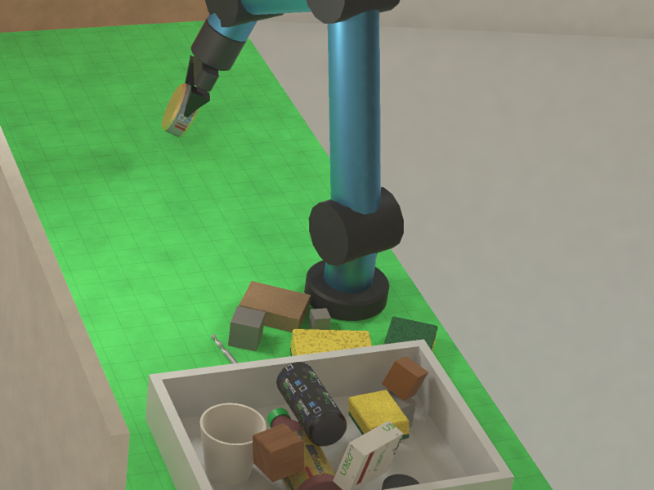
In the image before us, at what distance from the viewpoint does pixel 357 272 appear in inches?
108.44

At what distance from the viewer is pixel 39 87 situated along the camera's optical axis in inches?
127.84

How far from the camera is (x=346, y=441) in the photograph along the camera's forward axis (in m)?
2.534

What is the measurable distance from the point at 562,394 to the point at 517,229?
662 mm

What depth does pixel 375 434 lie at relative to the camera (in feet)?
7.732

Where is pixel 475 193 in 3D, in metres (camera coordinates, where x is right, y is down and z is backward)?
(0.379, -0.133, -4.788)

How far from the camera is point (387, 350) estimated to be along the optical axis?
2.597 m

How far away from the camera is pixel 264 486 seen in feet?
7.997

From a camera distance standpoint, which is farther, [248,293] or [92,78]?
[92,78]

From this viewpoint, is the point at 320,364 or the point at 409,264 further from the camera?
the point at 409,264

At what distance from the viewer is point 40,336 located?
7.191 feet

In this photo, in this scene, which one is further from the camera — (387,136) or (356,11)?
(387,136)

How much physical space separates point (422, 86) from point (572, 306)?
1.060 metres

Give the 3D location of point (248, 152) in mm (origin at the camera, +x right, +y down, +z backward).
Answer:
(-132, -156, -3148)

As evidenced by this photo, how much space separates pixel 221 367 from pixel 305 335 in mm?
189

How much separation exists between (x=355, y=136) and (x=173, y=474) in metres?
0.562

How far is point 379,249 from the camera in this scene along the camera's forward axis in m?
2.743

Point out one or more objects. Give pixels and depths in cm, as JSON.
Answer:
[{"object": "cup", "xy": [229, 442], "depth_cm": 246.8}, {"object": "cube", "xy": [405, 378], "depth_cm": 254.4}]
